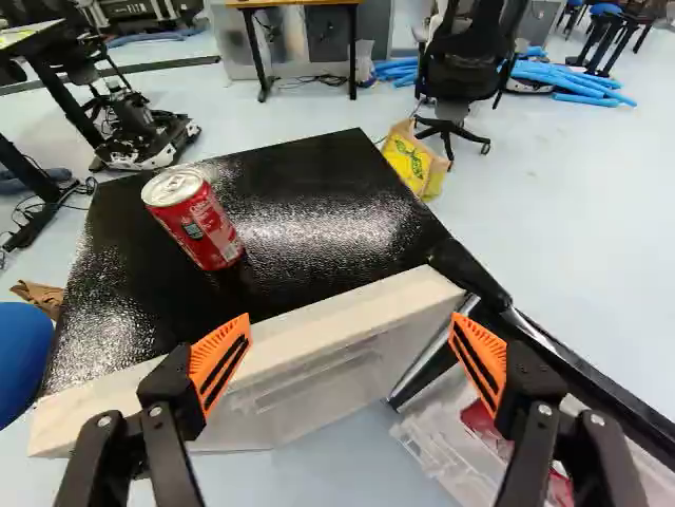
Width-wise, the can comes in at 5.3 cm.
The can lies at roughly 24.0 cm from the camera.
